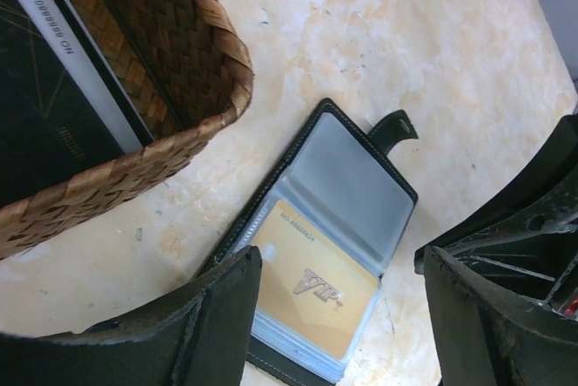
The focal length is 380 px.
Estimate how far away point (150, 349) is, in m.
0.06
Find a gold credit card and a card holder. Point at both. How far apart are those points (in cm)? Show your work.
Gold credit card: pixel (318, 287), depth ≈ 21.3 cm
Card holder: pixel (333, 176), depth ≈ 23.3 cm
Gap in the image plane ≈ 6.5 cm
Depth gap = 23.3 − 21.3 = 2.0 cm
Straight-line distance = √(gap in the image plane² + depth gap²) = √(6.5² + 2.0²) = 6.8 cm
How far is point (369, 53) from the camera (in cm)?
27.7
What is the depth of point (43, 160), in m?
0.15
